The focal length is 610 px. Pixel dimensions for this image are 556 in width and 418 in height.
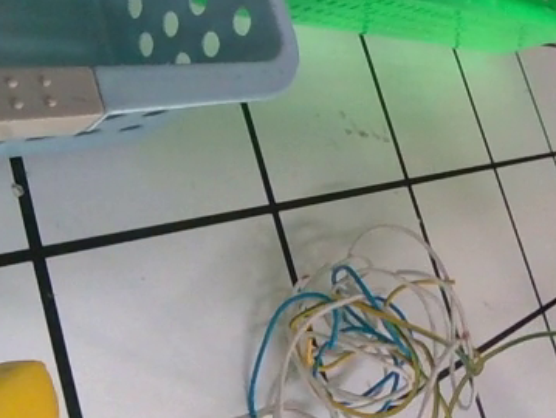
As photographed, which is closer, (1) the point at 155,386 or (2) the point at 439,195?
(1) the point at 155,386

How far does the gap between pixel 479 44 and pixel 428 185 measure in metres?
0.121

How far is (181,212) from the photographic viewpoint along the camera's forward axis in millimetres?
238

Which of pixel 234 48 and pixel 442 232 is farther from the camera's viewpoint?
pixel 442 232

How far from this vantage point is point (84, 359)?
0.202 meters

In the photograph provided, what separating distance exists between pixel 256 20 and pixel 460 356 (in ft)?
0.721

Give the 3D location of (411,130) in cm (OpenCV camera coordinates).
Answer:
(7.8, -4.6, 34.9)

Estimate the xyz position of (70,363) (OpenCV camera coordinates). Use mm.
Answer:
(-63, 47, 199)

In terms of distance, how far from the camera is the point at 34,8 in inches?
8.60

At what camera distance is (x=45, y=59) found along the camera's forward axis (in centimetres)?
21.7

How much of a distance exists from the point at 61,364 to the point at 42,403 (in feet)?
0.348

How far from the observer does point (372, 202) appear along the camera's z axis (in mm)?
310

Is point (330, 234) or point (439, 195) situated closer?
point (330, 234)

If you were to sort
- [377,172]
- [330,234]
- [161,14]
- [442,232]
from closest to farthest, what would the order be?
[161,14] → [330,234] → [377,172] → [442,232]

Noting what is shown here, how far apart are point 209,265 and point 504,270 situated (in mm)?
214

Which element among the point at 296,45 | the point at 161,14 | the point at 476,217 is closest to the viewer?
the point at 296,45

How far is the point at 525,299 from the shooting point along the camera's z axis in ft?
1.246

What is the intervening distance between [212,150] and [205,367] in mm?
85

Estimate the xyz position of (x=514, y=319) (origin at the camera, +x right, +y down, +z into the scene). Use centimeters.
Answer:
(14.5, 6.8, 36.5)

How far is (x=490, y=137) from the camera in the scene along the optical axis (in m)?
0.407

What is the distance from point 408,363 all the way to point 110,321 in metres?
0.135

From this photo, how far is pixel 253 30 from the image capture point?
0.180 m

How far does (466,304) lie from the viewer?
338 millimetres
